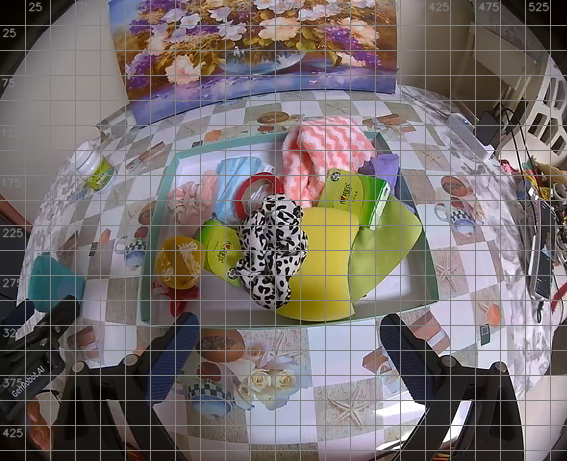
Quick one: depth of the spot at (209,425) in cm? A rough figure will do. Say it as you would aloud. Sixteen centimetres
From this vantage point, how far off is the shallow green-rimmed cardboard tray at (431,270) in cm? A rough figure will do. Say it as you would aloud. Eighteen centimetres
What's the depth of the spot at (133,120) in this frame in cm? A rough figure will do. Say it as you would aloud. Thirty-eight centimetres
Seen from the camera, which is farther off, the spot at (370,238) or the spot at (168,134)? The spot at (168,134)
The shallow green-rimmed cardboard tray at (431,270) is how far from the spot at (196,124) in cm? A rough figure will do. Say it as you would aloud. Forty-three centimetres
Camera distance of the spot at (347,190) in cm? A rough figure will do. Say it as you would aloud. Twenty centimetres
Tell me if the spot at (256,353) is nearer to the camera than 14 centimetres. No
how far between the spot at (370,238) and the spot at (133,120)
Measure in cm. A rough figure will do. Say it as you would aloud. Sixty centimetres
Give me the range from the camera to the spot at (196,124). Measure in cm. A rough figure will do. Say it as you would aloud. Thirty-four centimetres
